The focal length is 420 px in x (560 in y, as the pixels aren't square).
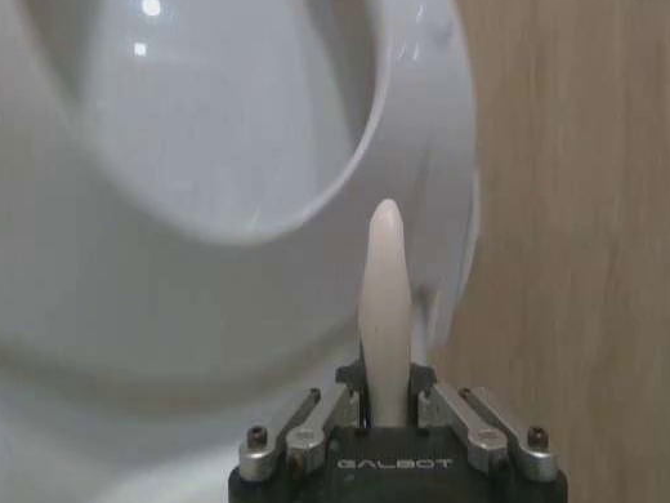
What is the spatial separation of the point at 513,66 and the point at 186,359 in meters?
0.644

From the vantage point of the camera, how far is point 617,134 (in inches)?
22.13

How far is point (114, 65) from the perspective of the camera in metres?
0.259

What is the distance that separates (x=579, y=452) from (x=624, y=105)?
39.0cm

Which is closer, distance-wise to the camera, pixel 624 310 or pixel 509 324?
pixel 624 310

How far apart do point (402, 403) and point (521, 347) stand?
567 millimetres

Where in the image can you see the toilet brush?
(383, 307)

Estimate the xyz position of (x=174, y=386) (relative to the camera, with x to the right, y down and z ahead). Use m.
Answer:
(-0.077, 0.049, 0.206)

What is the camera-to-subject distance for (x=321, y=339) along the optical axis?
240mm

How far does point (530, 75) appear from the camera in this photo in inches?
25.27

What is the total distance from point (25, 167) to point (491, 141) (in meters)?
0.664

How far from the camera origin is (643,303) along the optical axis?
21.58 inches

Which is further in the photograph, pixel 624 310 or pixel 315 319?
pixel 624 310

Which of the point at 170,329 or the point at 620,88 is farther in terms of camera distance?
the point at 620,88

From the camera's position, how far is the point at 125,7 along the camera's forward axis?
268 mm

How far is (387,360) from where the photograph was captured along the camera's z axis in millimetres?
171

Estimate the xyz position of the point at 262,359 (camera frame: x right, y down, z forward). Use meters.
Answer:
(-0.039, 0.043, 0.224)

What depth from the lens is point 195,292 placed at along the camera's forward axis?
204 mm
